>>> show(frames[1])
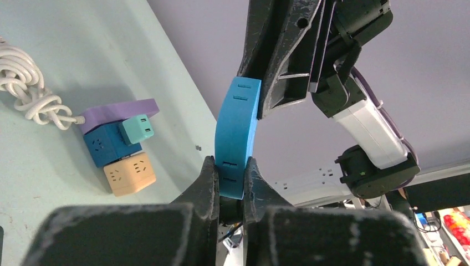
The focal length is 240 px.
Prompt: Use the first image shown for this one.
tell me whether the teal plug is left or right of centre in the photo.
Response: left

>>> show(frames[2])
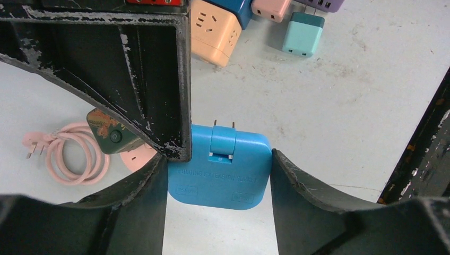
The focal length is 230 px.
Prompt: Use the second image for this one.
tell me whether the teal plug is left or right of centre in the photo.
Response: right

